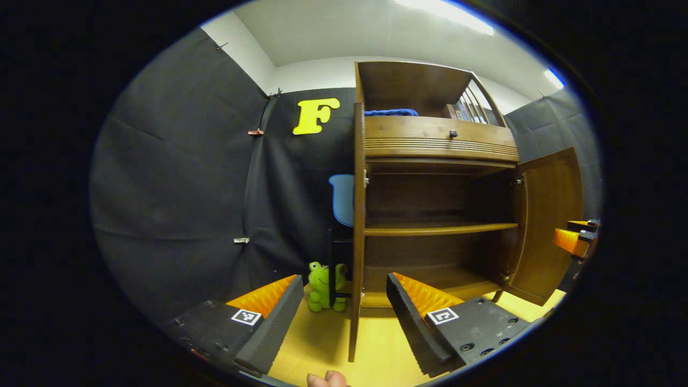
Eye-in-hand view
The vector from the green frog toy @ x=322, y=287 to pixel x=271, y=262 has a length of 0.553 meters.
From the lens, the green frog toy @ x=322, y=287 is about 0.554 meters away.
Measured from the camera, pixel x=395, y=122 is 0.472 meters away.
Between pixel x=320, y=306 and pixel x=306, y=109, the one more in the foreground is pixel x=320, y=306.
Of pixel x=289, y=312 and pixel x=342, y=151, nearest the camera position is pixel x=289, y=312.
